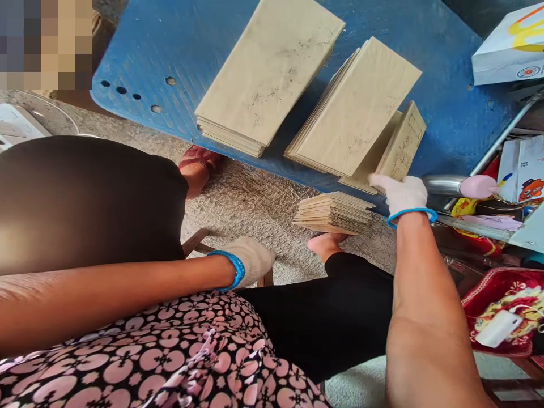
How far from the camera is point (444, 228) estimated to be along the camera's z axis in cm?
77.8

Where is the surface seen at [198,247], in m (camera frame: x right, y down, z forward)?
(-0.198, 0.153, 0.553)

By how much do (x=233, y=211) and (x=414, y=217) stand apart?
504 millimetres

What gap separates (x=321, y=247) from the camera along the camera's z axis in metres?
0.584

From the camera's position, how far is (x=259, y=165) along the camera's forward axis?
16.51 inches

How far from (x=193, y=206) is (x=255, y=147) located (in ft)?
1.302

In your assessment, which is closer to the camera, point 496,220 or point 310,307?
point 310,307

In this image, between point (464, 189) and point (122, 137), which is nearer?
point (464, 189)

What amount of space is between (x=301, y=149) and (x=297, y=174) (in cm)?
13.6

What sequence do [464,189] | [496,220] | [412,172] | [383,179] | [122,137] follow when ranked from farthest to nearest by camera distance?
[496,220] > [122,137] > [412,172] > [464,189] > [383,179]

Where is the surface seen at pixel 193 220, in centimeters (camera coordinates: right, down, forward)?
(-24.5, 6.6, 64.2)

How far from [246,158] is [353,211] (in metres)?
0.288

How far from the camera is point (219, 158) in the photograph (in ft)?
1.848

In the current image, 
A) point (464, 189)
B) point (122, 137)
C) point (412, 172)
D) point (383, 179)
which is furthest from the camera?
point (122, 137)

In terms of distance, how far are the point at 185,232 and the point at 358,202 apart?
0.543 m

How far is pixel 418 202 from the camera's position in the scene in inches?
11.57

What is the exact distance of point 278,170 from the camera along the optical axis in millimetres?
423

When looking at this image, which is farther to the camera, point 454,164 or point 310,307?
point 454,164

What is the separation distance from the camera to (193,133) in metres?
0.388

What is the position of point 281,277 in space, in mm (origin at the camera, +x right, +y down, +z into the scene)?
(42, 371, 746)

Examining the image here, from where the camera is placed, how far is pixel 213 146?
1.320 ft

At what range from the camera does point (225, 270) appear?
0.244 metres

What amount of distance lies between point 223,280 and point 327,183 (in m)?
0.333
